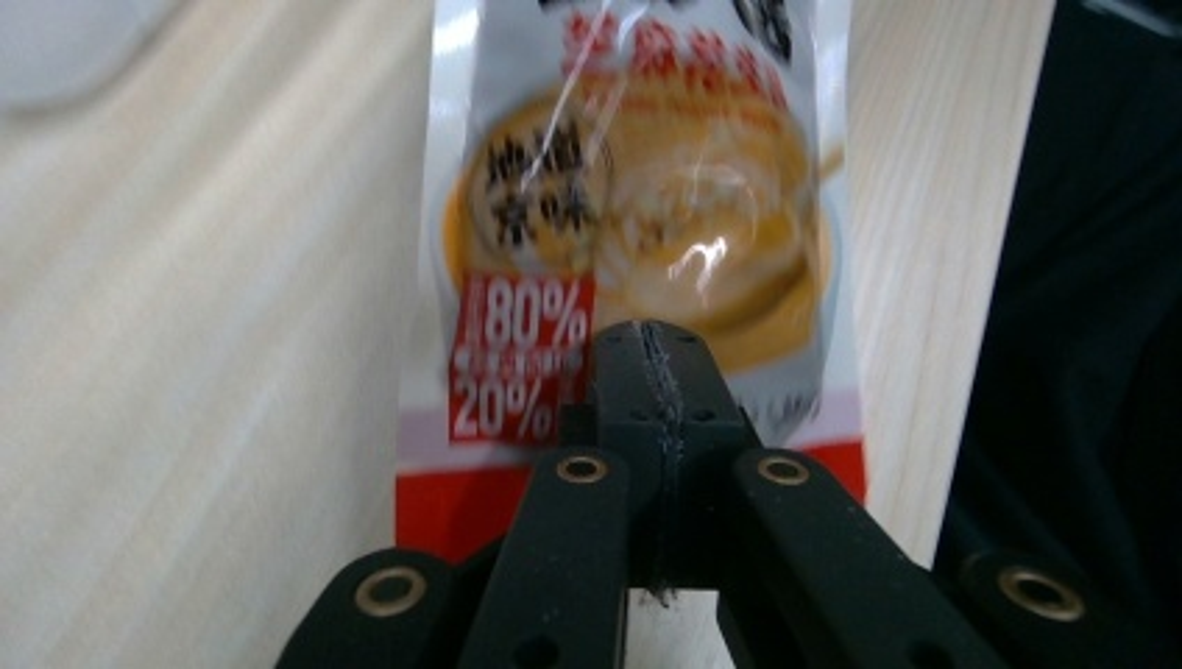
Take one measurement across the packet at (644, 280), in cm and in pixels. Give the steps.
Actual size ≈ 9.3 cm
Edges: (419, 280), (846, 280)
Size in the image = 846 - 419 = 427 px
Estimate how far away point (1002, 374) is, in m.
0.226
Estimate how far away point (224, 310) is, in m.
0.122
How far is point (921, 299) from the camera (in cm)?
14.1
